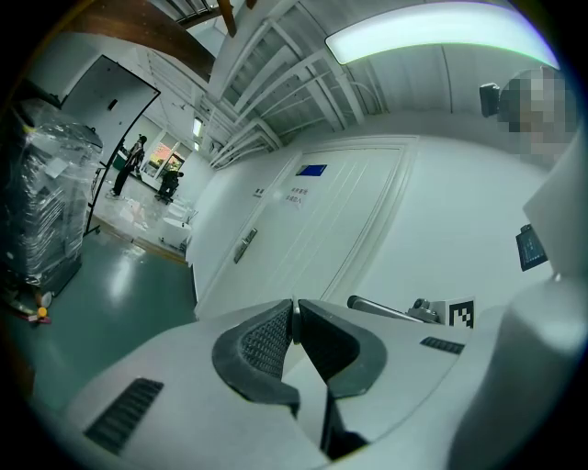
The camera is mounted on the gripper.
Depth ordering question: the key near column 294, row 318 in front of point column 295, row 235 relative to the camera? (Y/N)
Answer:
Y
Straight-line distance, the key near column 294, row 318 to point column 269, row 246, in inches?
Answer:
Straight line: 34.3 in.
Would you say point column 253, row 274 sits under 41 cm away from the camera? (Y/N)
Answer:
N
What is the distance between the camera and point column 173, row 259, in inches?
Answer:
73.8 in.
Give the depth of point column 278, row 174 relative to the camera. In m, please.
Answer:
Close to 1.316 m.
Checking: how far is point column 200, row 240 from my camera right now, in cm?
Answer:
216.9 cm or so.
